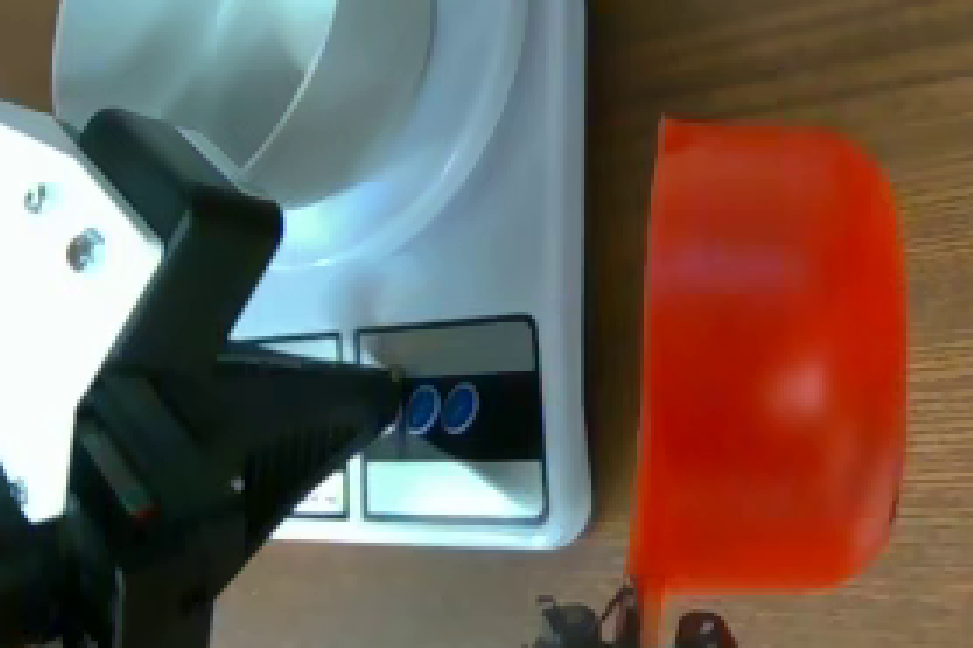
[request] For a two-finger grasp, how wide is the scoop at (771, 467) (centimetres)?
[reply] Roughly 2.3 cm.
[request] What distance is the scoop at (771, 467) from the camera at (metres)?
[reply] Roughly 0.096 m.
